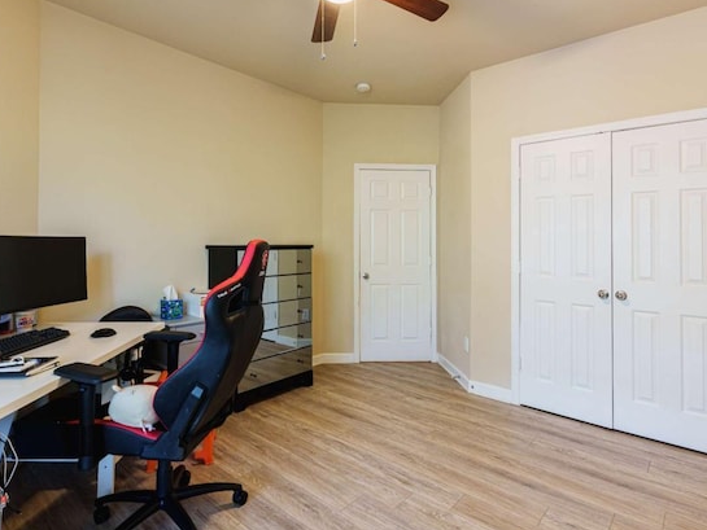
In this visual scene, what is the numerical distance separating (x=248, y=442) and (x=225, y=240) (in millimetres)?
1664

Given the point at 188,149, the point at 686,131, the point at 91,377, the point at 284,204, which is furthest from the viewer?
the point at 284,204

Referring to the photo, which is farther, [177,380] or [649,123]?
[649,123]

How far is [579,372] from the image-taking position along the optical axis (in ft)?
9.82

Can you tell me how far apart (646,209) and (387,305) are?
7.87ft

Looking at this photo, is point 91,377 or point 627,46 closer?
point 91,377

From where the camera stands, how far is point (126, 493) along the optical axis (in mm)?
1723

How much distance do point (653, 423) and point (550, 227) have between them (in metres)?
1.48

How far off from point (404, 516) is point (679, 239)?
7.92ft

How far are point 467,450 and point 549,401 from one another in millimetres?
1011

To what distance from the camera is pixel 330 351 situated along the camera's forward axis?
4.25 meters

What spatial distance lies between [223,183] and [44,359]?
2.10m

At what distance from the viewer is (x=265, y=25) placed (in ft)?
8.68

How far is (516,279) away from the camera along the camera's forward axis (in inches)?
128

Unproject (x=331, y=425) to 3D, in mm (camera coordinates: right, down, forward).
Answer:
(-166, 1161, 2806)

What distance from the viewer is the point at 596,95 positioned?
288cm

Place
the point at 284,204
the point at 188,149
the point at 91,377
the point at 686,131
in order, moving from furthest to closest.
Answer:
the point at 284,204 → the point at 188,149 → the point at 686,131 → the point at 91,377

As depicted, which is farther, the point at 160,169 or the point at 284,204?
the point at 284,204

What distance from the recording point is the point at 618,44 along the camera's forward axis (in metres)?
2.78

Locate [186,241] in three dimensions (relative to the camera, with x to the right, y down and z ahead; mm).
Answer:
(-1357, -188, 3065)

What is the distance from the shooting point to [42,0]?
228cm

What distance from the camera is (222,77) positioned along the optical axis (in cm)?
327

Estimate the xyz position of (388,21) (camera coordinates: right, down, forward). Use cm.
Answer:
(23, -165, 262)
